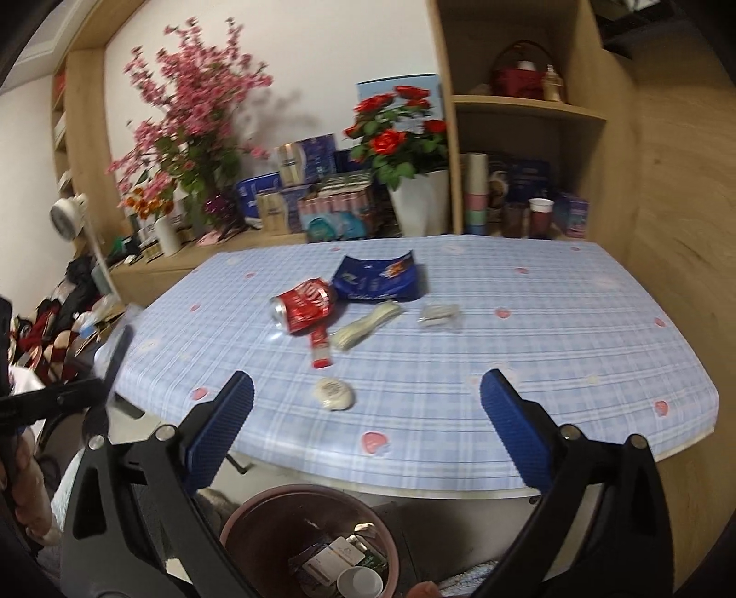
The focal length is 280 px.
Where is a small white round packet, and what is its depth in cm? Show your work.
Position in the image: (335, 393)
Opposite edges: (313, 394), (355, 394)
Size in the image = 355 - 313 = 42 px
Physical size ~ 4.8 cm
Distance = focal length * physical size / size in the image = 280 * 4.8 / 42 = 32.0 cm
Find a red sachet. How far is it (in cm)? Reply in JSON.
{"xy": [321, 349], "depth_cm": 38.7}
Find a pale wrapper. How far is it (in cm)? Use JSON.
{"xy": [366, 321], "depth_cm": 41.3}
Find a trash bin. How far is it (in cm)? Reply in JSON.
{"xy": [258, 506], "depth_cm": 32.5}
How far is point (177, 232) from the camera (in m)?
1.237
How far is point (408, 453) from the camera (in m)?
0.243
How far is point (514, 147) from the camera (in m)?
0.789
